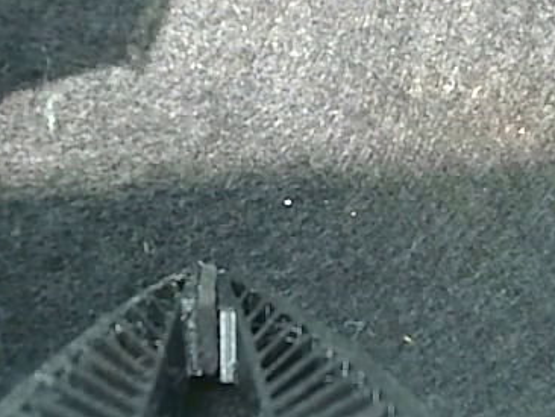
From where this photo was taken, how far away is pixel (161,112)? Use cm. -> 13.4
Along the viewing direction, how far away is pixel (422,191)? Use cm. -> 14.2
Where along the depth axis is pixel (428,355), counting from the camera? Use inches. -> 5.7
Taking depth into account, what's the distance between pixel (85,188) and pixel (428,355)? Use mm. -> 77
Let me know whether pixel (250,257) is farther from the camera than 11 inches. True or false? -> False.
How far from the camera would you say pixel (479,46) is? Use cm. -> 13.3
